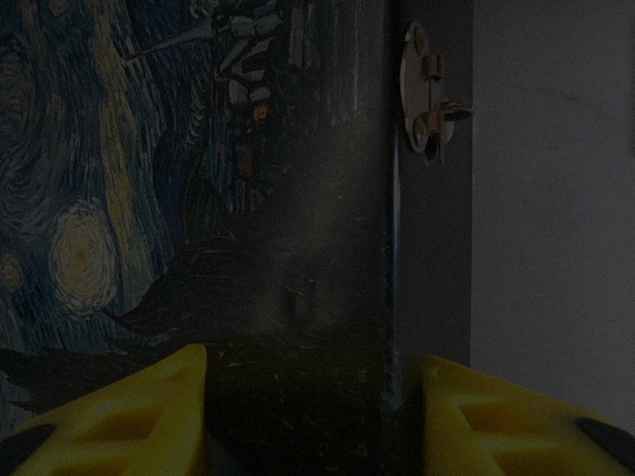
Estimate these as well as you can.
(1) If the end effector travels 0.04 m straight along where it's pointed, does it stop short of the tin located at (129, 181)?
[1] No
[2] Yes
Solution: [1] No
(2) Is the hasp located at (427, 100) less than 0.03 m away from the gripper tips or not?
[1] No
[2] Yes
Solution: [1] No
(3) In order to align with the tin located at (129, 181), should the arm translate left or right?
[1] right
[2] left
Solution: [2] left
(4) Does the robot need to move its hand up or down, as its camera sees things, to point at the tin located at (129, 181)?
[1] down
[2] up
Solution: [2] up
